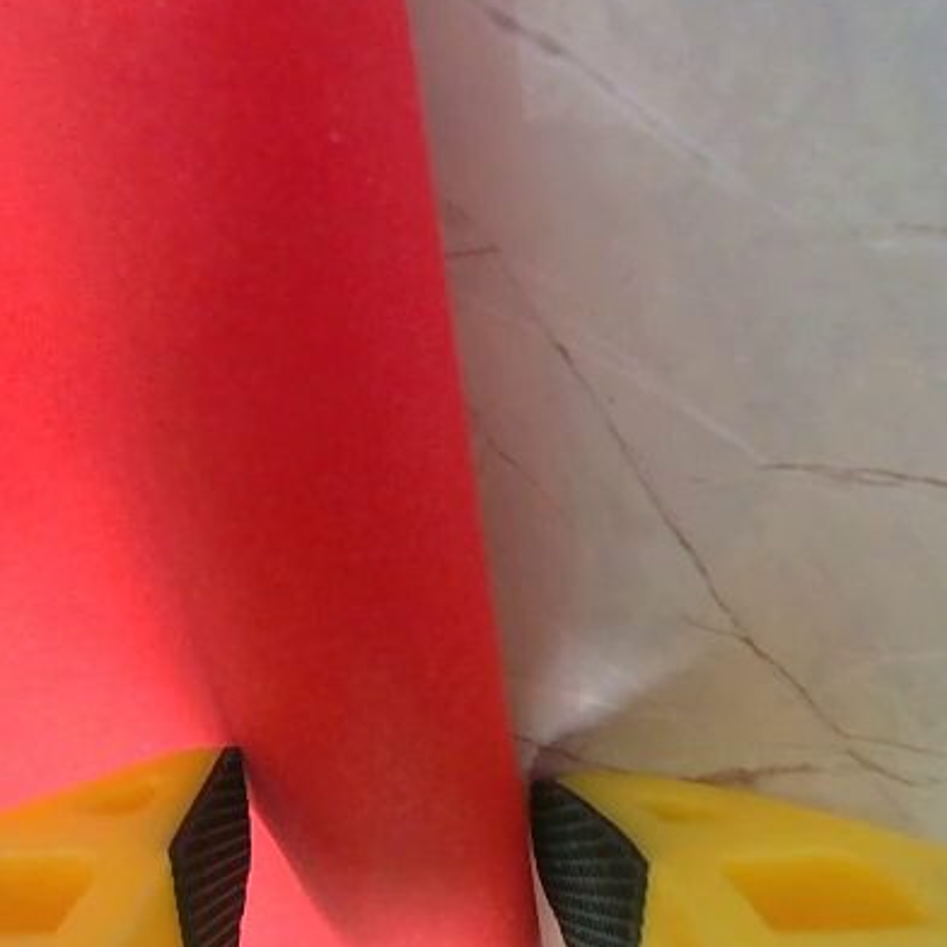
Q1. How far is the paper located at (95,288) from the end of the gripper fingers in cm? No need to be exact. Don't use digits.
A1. Six centimetres

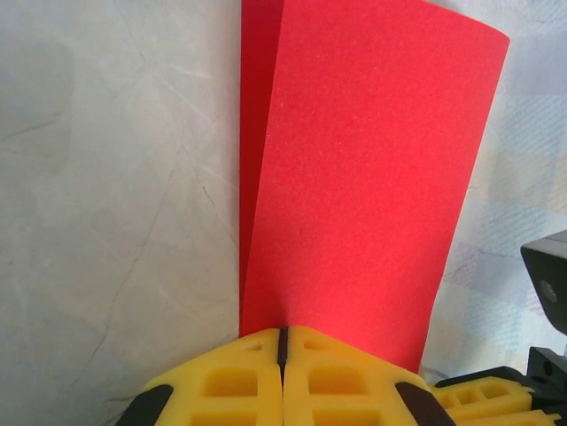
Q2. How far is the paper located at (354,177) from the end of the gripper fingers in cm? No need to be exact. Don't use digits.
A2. Five centimetres

